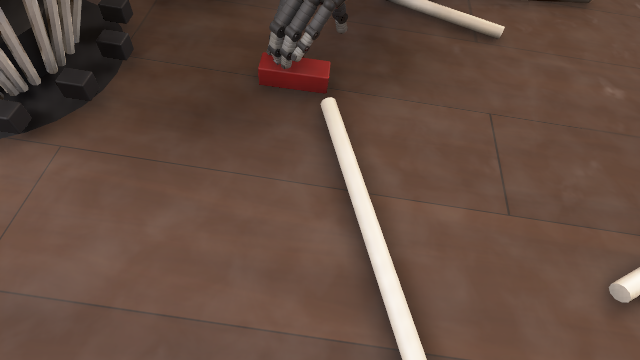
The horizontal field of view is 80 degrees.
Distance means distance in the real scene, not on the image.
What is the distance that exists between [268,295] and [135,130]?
0.22 m

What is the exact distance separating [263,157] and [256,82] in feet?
0.36

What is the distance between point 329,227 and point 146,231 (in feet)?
0.53

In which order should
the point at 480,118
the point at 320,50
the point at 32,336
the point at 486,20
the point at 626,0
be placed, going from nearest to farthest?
the point at 32,336 → the point at 480,118 → the point at 320,50 → the point at 486,20 → the point at 626,0

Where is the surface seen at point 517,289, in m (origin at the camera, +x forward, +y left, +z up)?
(0.335, -0.173, -0.096)

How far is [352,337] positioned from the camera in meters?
0.30

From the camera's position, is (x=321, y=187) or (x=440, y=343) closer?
(x=440, y=343)

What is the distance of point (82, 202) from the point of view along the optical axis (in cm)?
34.0

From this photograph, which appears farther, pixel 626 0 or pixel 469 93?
pixel 626 0

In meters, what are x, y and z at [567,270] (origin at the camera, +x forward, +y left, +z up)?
(0.350, -0.227, -0.083)

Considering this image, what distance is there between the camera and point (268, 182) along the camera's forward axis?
0.37 metres

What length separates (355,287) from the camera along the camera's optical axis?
321mm

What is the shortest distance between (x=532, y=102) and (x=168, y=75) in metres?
0.44

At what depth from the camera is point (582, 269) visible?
1.157 feet

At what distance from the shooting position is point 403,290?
0.32 metres

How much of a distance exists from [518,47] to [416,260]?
38.0cm

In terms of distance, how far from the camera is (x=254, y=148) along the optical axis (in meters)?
0.39

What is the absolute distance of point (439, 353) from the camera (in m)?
0.30

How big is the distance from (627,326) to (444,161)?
211 millimetres

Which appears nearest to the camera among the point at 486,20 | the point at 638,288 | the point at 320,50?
the point at 638,288

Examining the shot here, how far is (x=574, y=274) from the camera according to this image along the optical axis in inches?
13.74

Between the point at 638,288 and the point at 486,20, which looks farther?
the point at 486,20

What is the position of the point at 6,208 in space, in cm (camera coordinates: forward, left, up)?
(32.9, 27.0, -2.5)
